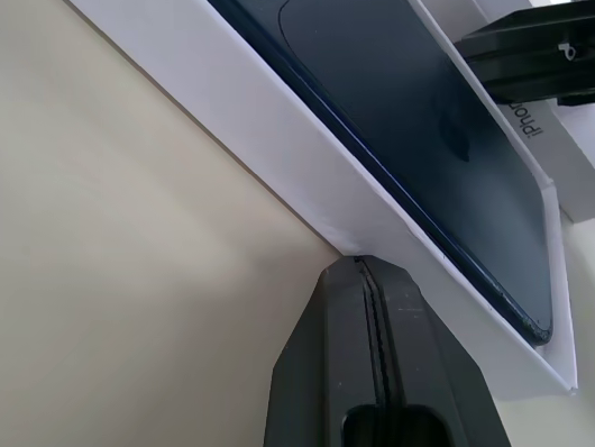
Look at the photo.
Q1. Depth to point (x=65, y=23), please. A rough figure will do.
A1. 8 cm

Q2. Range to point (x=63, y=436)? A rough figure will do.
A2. 6 cm

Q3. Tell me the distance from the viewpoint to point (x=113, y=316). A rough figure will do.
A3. 7 cm

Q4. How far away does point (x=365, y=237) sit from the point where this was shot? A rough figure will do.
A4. 9 cm

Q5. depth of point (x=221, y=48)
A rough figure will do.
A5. 8 cm

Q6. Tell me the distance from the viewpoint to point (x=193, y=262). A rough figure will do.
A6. 8 cm

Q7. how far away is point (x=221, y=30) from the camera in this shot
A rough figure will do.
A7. 8 cm

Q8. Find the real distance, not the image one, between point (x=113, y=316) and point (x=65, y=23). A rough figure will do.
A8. 6 cm

